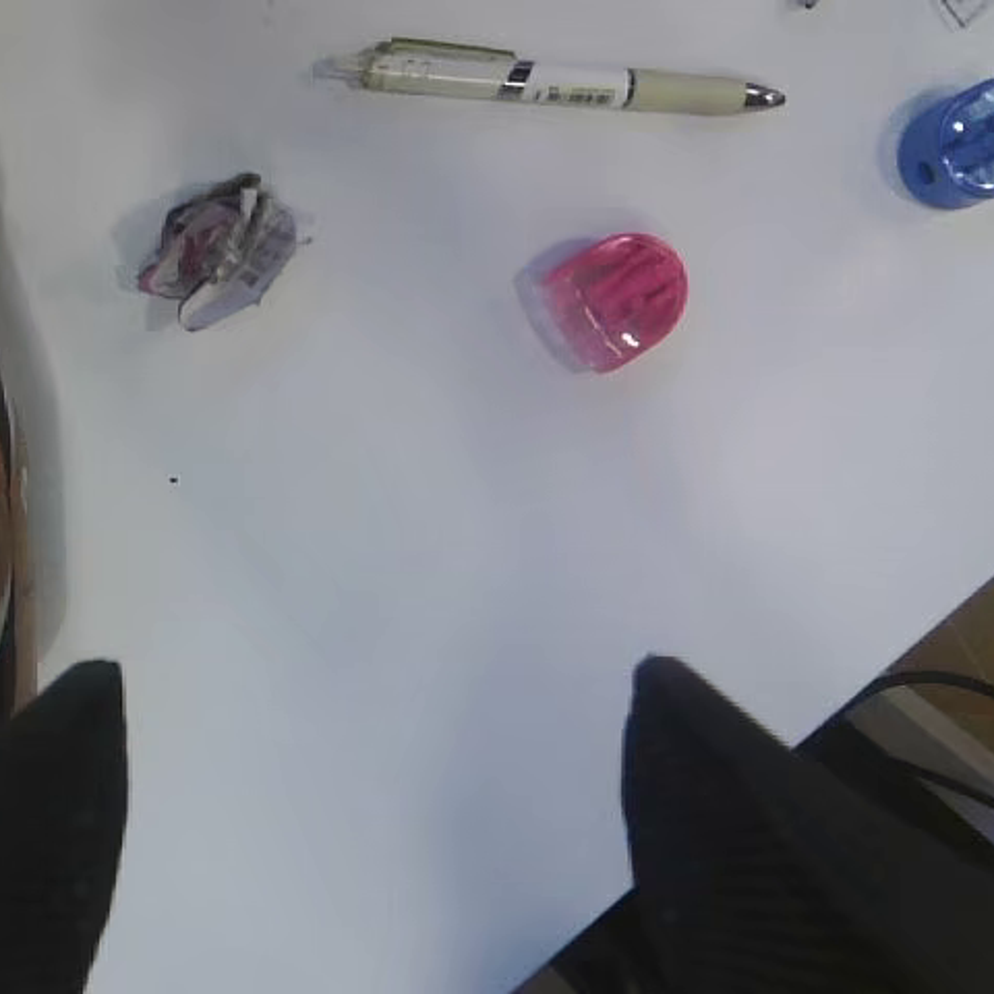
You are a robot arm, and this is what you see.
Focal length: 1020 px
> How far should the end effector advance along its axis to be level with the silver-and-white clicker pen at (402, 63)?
approx. 23 cm
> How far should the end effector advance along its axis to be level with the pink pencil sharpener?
approx. 21 cm
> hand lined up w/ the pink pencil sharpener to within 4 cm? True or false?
false
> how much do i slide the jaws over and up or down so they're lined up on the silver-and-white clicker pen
1 cm to the right, 7 cm up
